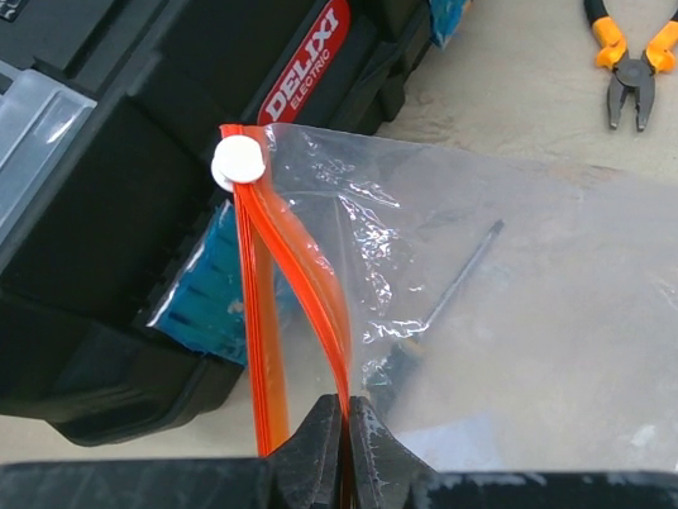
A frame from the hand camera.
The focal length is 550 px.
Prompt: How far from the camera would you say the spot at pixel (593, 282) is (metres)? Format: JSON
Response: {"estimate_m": 0.336}

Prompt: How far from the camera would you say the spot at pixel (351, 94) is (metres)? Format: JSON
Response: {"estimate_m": 0.292}

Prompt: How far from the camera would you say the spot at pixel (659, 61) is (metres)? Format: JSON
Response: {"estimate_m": 0.352}

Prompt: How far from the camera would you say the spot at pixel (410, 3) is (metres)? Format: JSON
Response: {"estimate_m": 0.286}

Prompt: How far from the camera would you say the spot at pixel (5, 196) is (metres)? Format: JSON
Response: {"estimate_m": 0.197}

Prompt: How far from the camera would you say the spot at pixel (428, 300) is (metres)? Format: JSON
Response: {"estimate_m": 0.353}

